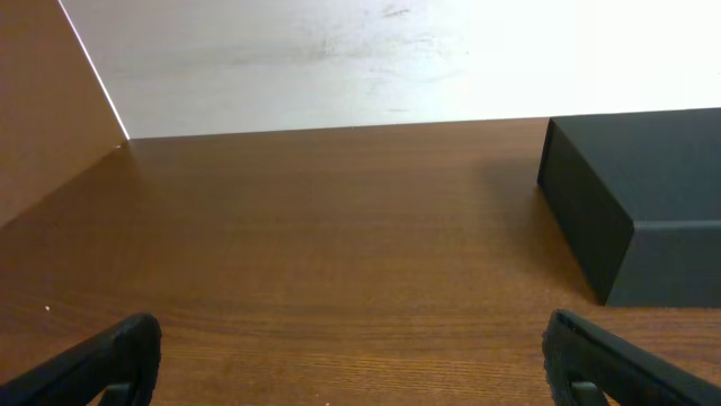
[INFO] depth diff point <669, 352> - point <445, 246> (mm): -112
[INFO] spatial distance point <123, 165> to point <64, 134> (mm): 91
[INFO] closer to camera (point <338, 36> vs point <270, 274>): point <270, 274>
